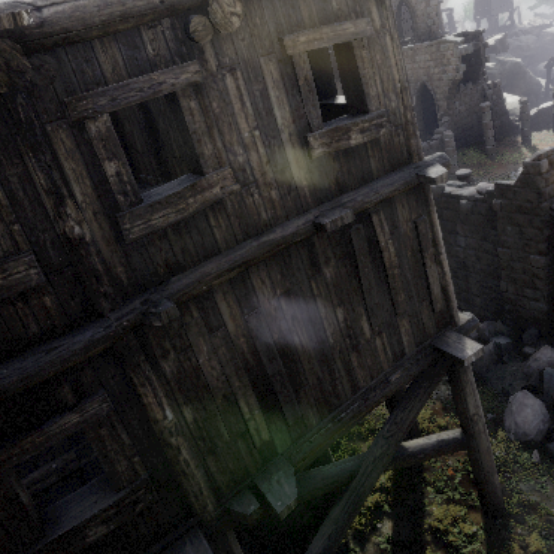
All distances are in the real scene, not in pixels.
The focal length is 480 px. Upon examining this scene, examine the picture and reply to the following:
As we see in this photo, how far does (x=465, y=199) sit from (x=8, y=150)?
40.3ft

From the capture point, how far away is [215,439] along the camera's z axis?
230 inches

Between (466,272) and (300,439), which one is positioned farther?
(466,272)

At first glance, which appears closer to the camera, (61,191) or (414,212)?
(61,191)

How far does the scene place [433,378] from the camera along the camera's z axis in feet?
25.5

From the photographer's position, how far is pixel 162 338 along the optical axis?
523cm

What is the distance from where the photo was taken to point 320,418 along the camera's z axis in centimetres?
666

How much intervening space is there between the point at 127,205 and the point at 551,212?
10688mm

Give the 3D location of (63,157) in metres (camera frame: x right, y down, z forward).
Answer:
(-1.96, -1.12, 4.40)

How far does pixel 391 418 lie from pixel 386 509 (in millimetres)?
3413

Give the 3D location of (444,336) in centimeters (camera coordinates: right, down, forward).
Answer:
(266, 92, 759)

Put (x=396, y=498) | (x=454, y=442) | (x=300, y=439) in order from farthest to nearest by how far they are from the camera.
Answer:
(x=396, y=498) > (x=454, y=442) > (x=300, y=439)

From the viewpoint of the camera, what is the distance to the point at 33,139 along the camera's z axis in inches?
166

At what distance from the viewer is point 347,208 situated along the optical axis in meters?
5.99

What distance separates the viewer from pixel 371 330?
6842 millimetres

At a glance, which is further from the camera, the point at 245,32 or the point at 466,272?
the point at 466,272

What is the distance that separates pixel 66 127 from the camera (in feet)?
14.3

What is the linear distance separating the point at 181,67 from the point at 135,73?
45cm

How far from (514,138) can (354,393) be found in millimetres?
30581

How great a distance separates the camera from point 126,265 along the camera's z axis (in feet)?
16.1

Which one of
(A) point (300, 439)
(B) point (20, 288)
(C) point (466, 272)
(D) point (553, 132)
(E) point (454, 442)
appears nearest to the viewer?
(B) point (20, 288)

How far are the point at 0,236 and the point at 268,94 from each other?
3025mm

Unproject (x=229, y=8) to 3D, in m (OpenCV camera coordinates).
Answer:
(-0.49, -2.78, 4.72)
